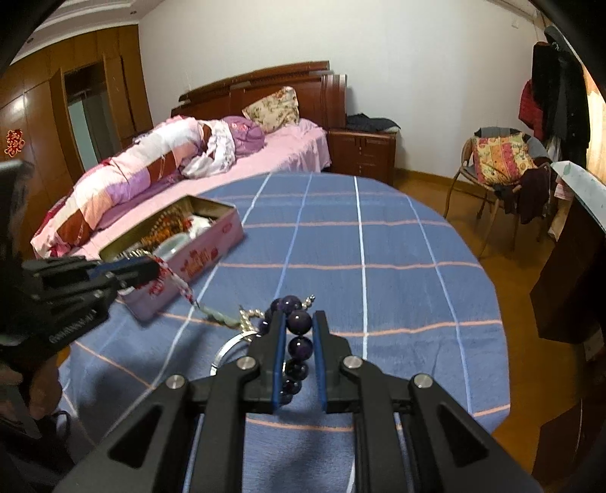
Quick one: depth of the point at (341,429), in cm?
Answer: about 13.1cm
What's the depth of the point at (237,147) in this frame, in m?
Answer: about 1.186m
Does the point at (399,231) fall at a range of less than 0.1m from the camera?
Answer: no
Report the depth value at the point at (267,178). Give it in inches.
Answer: about 18.8in
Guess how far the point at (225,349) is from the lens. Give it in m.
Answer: about 0.194m
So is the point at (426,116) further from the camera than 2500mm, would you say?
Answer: no
